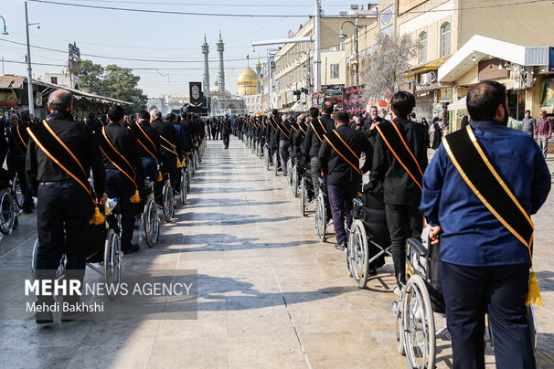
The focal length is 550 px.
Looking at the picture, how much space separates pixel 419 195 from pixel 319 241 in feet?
10.5

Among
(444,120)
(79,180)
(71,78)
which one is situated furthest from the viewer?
(71,78)

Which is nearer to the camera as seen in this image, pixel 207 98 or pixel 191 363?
pixel 191 363

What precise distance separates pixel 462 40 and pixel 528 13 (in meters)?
3.28

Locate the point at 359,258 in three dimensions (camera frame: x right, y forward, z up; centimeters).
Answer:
(86, 571, -76)

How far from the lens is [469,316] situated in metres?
3.02

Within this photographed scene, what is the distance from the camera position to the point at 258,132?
25.5 metres

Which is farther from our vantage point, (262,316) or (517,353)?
(262,316)

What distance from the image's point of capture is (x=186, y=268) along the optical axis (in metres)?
6.54

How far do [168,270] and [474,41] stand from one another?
62.9ft

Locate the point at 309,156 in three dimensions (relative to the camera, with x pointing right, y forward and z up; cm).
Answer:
(57, 965, 49)

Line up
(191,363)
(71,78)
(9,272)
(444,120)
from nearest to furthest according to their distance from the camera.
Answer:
(191,363) → (9,272) → (444,120) → (71,78)

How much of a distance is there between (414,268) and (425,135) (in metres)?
1.55

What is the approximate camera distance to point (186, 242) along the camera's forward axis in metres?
7.99

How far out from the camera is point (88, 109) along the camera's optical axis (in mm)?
37830

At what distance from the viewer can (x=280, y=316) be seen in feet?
16.1

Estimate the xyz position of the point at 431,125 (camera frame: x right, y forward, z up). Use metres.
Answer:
(7.58, 26.97, 2.88)

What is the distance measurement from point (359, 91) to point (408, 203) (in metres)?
34.0

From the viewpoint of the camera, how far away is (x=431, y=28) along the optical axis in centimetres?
2953

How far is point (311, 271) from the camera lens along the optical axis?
6371 mm

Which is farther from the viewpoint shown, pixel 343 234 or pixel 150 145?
pixel 150 145

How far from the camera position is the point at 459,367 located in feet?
10.2

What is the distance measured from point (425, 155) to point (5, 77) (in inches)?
1282
